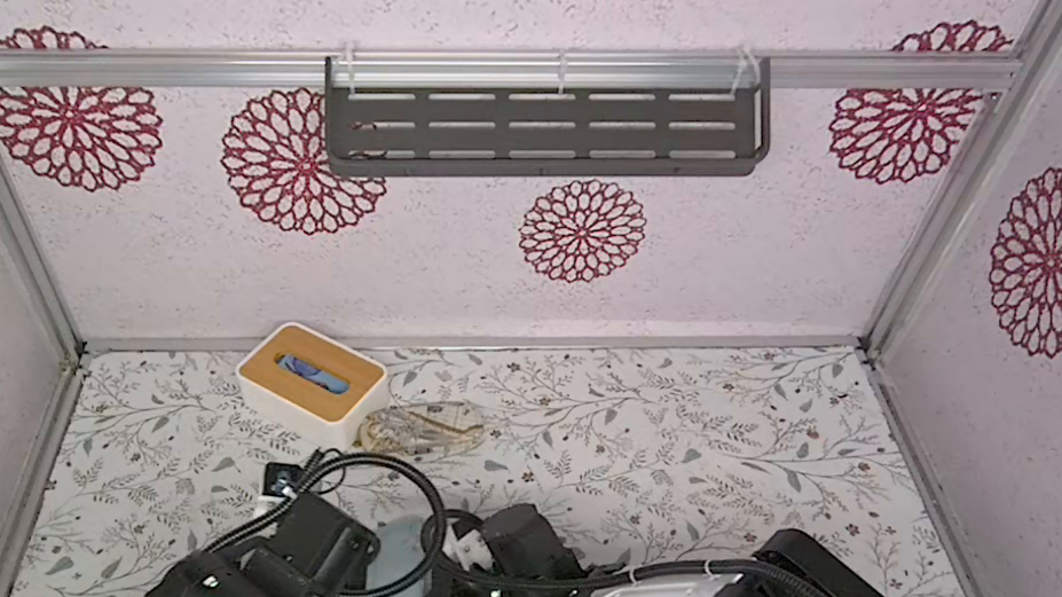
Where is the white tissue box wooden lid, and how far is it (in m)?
(298, 381), 1.120 m
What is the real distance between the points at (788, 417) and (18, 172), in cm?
104.4
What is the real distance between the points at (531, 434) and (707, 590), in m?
0.56
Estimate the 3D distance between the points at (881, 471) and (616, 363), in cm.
37.0
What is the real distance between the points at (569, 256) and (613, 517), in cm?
37.0
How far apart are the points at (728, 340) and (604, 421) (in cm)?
26.2
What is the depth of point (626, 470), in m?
1.10
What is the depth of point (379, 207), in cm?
111.1
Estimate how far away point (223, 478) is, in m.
1.09
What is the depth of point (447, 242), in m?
1.16
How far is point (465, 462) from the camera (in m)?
1.11
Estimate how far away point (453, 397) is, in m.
1.18
